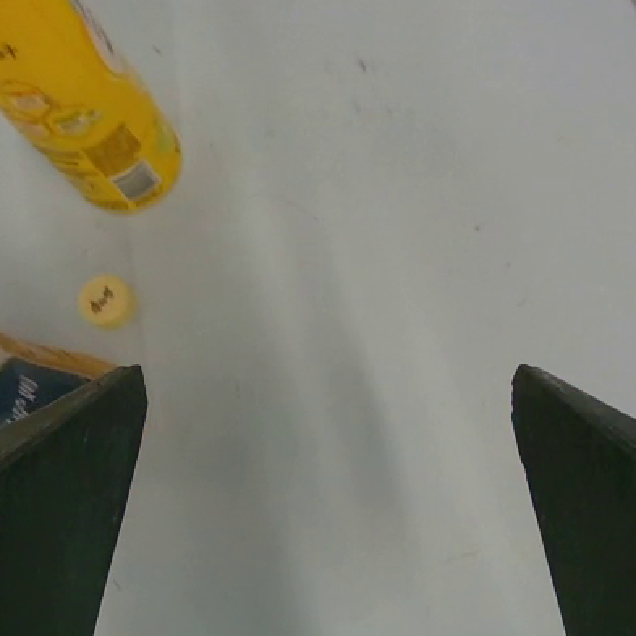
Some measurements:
Prompt: Image-space vertical direction needed to move the yellow cap at (106, 298) onto the tall bottle: up or down?
Response: up

Prompt: Along the camera's depth axis, is the tall bottle closer or farther than the yellow cap at (106, 298)?
Response: closer

Prompt: Should the tall bottle be moved right or left so that it lands in the horizontal middle of the photo?
Response: right

